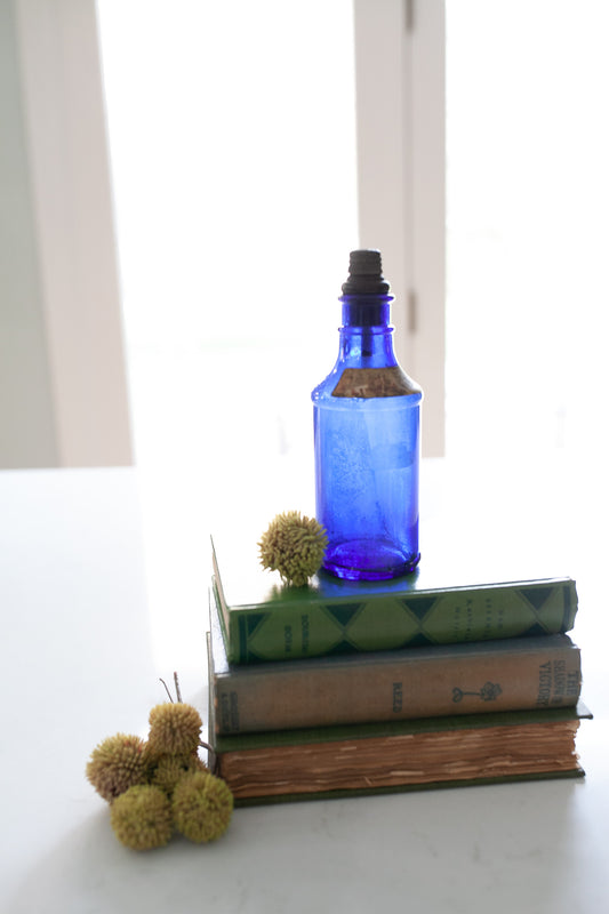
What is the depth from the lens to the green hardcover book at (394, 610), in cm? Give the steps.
Opposite edges: (213, 590), (574, 626)
Real span across the view ≈ 24.4 cm
Span in the image = √((574 − 213)² + (626 − 590)²) = 363 px
Focal length ≈ 780 px
Distance = focal length × real span ÷ span in the image = 780 × 24.4 ÷ 363 = 52.4 cm
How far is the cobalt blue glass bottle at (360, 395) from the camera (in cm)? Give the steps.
Opposite edges: (367, 249), (367, 581)
Real span across the view ≈ 24.7 cm
Span in the image = 581 − 249 = 332 px
Distance = focal length × real span ÷ span in the image = 780 × 24.7 ÷ 332 = 58.0 cm
